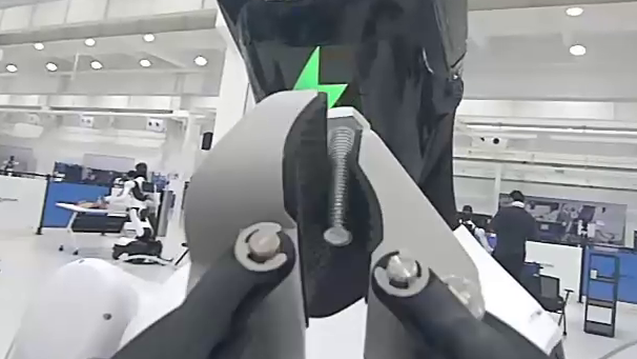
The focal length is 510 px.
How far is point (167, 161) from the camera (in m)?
7.372
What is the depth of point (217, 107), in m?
7.129
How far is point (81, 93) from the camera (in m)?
7.122
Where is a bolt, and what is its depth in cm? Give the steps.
Position in the image: (344, 139)
Endpoints: (337, 246), (341, 126)
Size in the image = √((341 - 337)² + (246 - 126)²) = 120 px
Real size ≈ 3.0 cm
Distance = focal length · real size / size in the image = 510 · 3.0 / 120 = 12.8 cm
